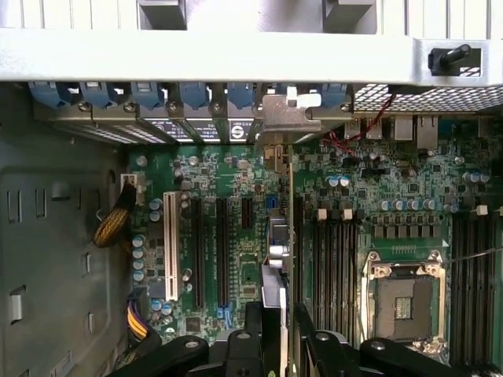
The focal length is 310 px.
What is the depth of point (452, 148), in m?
0.266
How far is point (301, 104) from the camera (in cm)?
13.7
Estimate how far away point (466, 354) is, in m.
0.271
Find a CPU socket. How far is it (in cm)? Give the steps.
Position in the image: (401, 302)
Edges: (361, 301), (445, 301)
Span in pixels = 445 − 361 = 84 px
Physical span ≈ 7.6 cm
Distance from the camera = focal length × physical span ÷ span in pixels = 310 × 7.6 ÷ 84 = 28.0 cm
